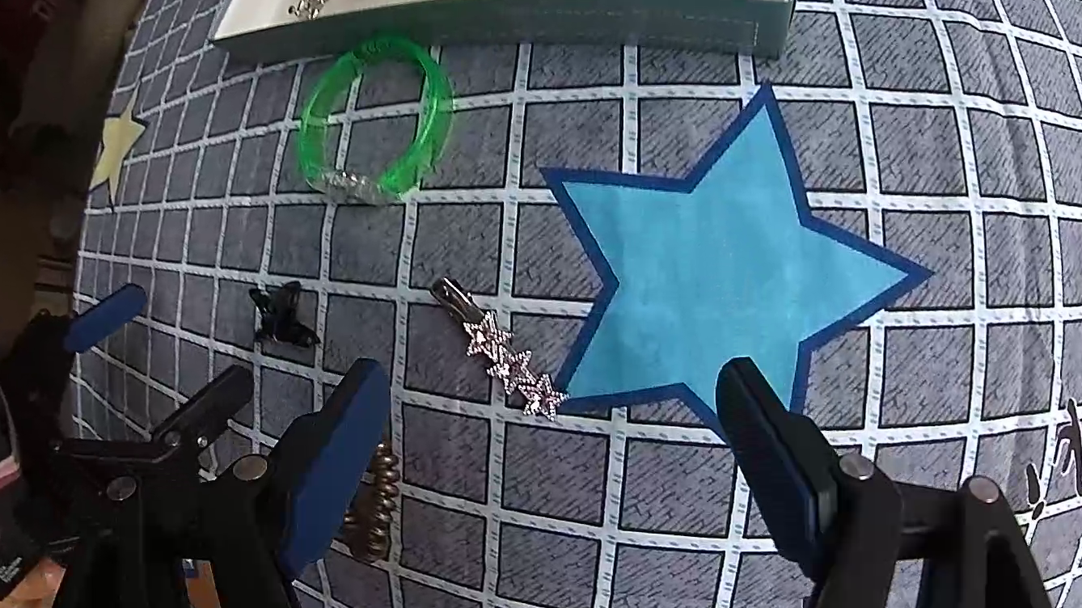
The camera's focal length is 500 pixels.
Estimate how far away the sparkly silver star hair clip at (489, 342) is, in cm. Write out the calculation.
True span: about 6.2 cm
Edge pixels: (433, 284), (556, 412)
Apparent span = sqrt((556 - 433)^2 + (412 - 284)^2) = 178 px
Depth = focal length * true span / apparent span = 500 * 6.2 / 178 = 17.4 cm
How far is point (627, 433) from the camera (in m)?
0.155
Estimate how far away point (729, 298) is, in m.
0.153
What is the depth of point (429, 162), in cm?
19.3
